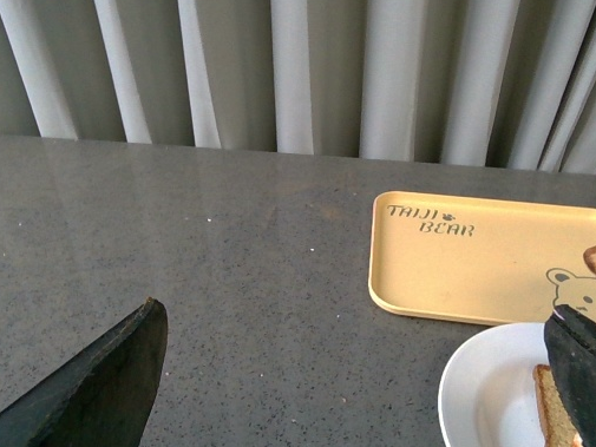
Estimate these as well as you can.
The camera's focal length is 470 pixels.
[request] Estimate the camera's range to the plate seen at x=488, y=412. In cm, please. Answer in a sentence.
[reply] The camera sees the plate seen at x=488, y=412 at a depth of 34.6 cm.
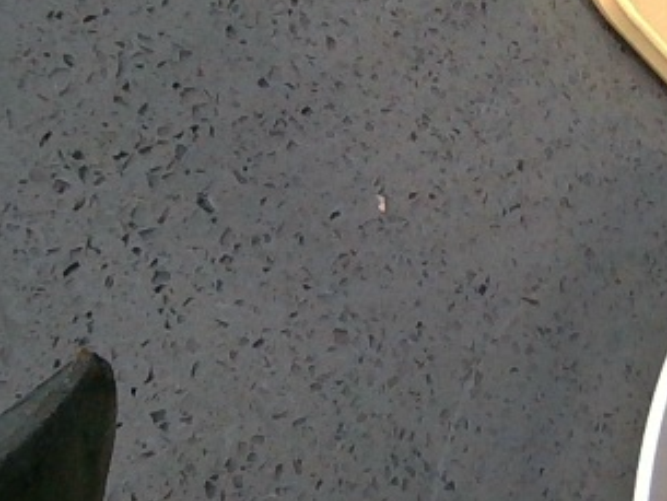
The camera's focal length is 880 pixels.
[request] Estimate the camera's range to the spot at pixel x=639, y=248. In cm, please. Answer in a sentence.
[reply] The camera sees the spot at pixel x=639, y=248 at a depth of 24.9 cm.
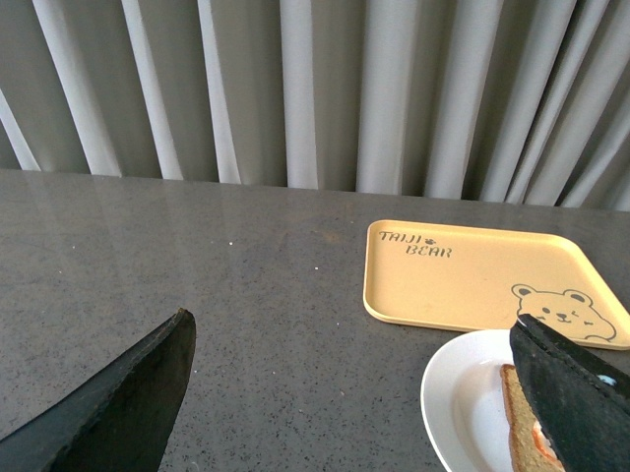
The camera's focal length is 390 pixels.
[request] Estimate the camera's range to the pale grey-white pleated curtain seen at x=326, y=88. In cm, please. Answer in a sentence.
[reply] The camera sees the pale grey-white pleated curtain seen at x=326, y=88 at a depth of 64.5 cm.
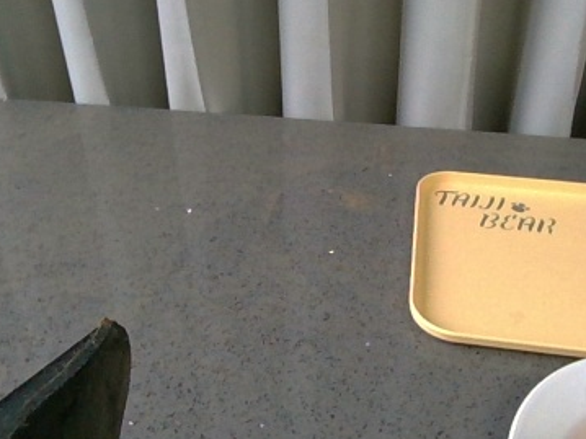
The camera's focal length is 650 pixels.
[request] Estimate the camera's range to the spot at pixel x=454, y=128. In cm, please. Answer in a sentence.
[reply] The camera sees the spot at pixel x=454, y=128 at a depth of 71.7 cm.
